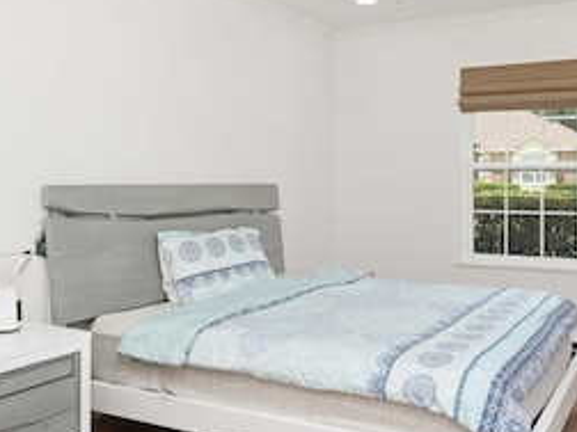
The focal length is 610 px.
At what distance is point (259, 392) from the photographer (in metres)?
2.58

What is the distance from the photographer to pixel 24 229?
3186mm

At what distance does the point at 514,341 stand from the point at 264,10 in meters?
3.12

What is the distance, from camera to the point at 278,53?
4.69 m

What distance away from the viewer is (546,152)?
14.5ft

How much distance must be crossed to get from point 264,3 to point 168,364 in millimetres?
2786

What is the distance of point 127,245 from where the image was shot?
3.51 metres

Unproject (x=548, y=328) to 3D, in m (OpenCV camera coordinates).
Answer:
(1.20, 0.52, 2.63)

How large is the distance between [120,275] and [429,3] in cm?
280

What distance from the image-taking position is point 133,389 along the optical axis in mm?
2971

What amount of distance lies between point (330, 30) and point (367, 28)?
328 millimetres

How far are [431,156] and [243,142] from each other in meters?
1.53

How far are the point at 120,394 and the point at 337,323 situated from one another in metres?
1.03

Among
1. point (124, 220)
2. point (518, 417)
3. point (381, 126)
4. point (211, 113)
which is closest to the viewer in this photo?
point (518, 417)

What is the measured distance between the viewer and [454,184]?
188 inches

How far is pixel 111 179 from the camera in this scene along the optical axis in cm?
359

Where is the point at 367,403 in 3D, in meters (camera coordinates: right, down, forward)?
(0.31, 0.70, 2.29)

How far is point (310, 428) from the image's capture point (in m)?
2.40

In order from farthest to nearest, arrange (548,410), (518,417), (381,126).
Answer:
(381,126), (548,410), (518,417)

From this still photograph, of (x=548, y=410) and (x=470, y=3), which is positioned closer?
(x=548, y=410)

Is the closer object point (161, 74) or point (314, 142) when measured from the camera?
point (161, 74)

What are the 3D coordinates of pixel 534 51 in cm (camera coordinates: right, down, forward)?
(186, -125, 429)

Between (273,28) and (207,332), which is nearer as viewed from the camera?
(207,332)
